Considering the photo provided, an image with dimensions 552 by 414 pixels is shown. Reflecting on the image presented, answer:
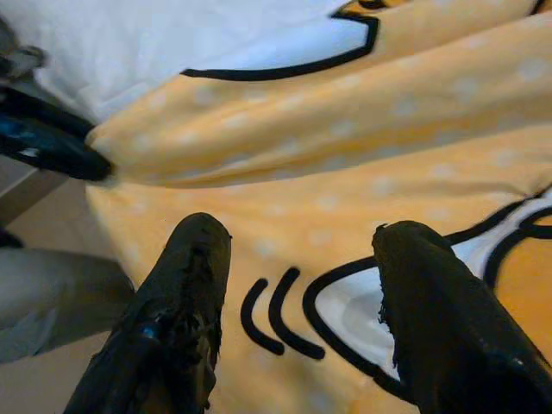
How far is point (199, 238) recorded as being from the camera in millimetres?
85

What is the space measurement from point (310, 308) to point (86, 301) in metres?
0.289

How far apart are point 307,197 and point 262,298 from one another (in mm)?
64

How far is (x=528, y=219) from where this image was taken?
156 mm

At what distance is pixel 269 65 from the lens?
7.67 inches

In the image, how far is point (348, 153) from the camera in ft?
0.654

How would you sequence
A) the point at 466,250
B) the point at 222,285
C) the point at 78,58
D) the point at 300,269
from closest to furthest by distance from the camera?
the point at 222,285
the point at 466,250
the point at 300,269
the point at 78,58

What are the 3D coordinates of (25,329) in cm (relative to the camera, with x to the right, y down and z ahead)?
(-22.9, 11.3, 32.0)

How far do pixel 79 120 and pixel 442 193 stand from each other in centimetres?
21.8

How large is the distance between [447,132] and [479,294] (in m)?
0.142

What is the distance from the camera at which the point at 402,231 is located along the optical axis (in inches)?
3.64

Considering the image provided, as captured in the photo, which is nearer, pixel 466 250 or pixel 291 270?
pixel 466 250

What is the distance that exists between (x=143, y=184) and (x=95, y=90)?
204mm

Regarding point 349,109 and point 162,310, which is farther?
point 349,109

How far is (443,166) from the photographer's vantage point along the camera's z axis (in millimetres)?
186

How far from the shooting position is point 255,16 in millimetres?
309

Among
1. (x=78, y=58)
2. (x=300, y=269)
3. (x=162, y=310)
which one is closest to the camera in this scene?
(x=162, y=310)

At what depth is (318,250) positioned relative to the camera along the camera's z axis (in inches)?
7.72

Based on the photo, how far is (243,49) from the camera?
0.198 metres

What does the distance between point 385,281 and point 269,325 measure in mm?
110

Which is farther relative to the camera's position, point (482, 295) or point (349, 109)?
point (349, 109)

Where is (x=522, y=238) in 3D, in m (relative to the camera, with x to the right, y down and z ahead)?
(0.106, 0.014, 0.151)

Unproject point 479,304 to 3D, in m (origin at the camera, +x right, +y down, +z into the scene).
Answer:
(0.037, 0.018, 0.064)
